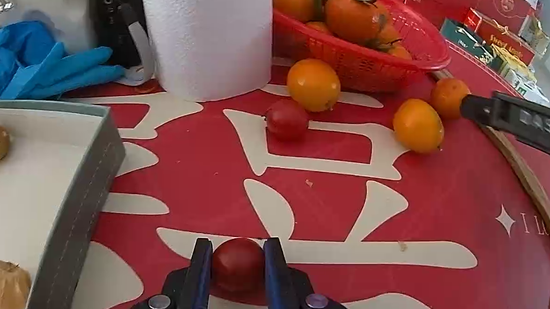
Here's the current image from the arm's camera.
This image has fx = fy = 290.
1. In three-dimensional space, how far apart are the small red tomato @ <239, 258> and the tangerine @ <314, 85>?
[1] 113 millimeters
[2] 211 millimeters
1
2. is the red cherry tomato @ <288, 119> thinner than 10 millimeters across
[1] No
[2] Yes
1
